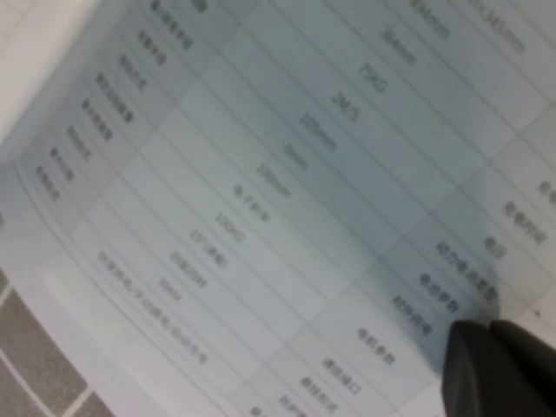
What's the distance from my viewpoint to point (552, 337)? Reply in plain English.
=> Point (552, 337) lies at roughly 12.7 cm from the camera.
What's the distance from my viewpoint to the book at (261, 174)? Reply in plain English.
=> The book at (261, 174) lies at roughly 14.0 cm from the camera.
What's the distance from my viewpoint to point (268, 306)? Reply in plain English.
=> Point (268, 306) lies at roughly 14.5 cm from the camera.
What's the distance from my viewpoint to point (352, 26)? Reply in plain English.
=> Point (352, 26) lies at roughly 12.9 cm from the camera.
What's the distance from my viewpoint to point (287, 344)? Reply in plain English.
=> Point (287, 344) lies at roughly 14.5 cm from the camera.
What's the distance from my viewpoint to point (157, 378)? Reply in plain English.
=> Point (157, 378) lies at roughly 16.0 cm from the camera.
